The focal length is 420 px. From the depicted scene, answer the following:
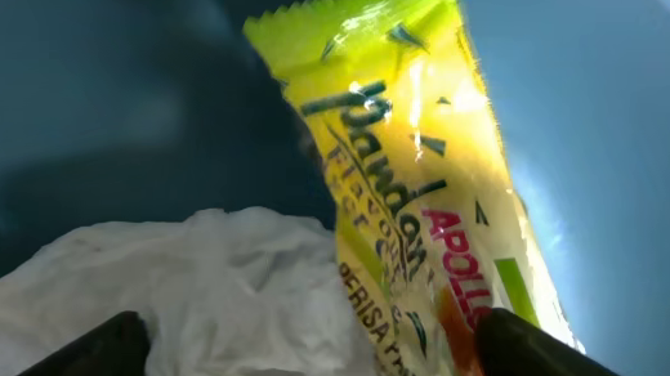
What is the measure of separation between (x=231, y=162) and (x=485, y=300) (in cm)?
6.7

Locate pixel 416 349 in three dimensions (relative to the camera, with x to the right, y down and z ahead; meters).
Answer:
(0.016, 0.031, 0.081)

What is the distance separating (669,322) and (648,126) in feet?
0.155

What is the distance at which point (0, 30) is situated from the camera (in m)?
0.066

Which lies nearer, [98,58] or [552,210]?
[98,58]

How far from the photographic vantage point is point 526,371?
0.251ft

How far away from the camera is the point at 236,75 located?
96 millimetres

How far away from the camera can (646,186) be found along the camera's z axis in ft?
0.316

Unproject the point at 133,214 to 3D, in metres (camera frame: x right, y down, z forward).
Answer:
(-0.050, 0.007, 0.101)

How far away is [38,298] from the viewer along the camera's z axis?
0.083m

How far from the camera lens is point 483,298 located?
84 millimetres

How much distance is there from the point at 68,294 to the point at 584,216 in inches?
4.77

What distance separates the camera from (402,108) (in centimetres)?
7.9

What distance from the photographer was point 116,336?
0.079 metres

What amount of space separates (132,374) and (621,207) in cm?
11.6

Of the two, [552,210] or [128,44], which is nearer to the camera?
[128,44]

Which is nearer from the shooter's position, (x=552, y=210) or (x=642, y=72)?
(x=642, y=72)

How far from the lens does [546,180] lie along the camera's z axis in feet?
0.356

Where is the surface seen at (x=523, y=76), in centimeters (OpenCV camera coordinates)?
(4.2, -2.5, 9.6)

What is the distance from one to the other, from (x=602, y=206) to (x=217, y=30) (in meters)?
0.098

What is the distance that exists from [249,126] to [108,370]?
0.061 meters
